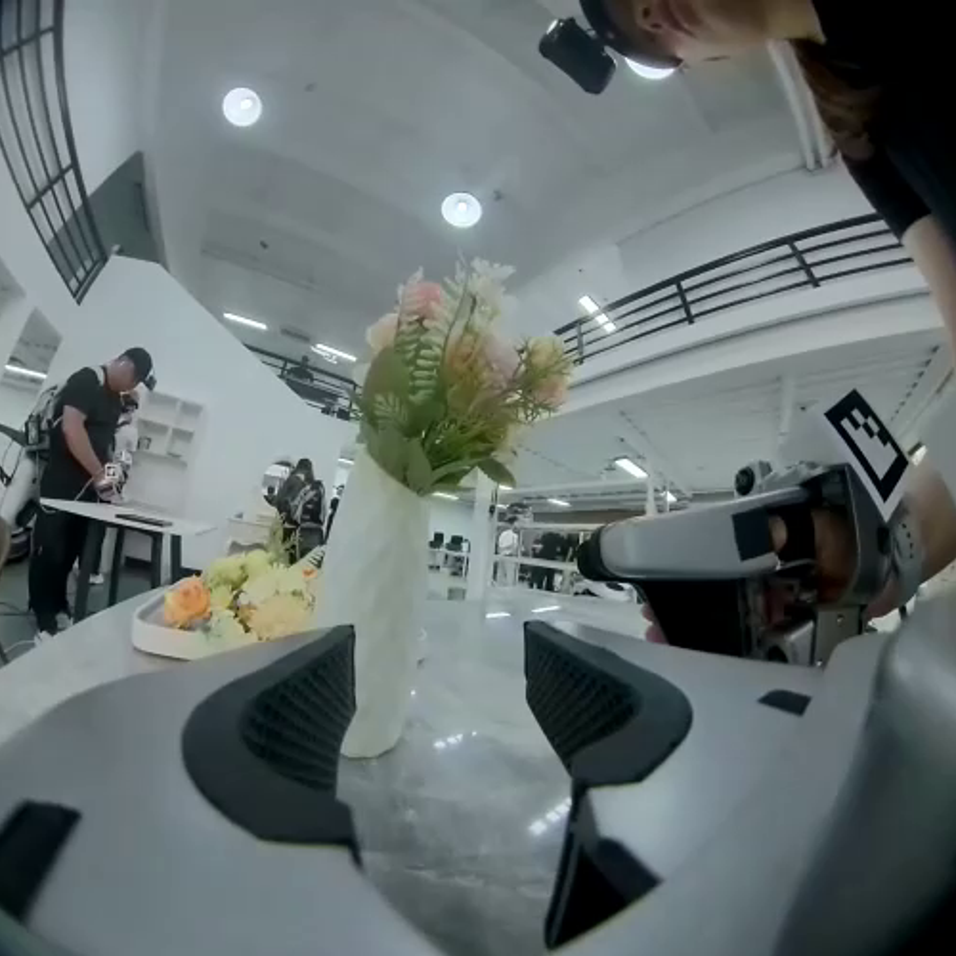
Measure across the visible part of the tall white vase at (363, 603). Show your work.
Real size: about 6.1 cm
Opposite edges: (318, 598), (419, 611)
Size in the image = sqrt((419 - 318)^2 + (611 - 598)^2) = 102 px
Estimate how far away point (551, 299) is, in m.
3.740
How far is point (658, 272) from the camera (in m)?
2.430
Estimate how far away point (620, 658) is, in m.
0.062
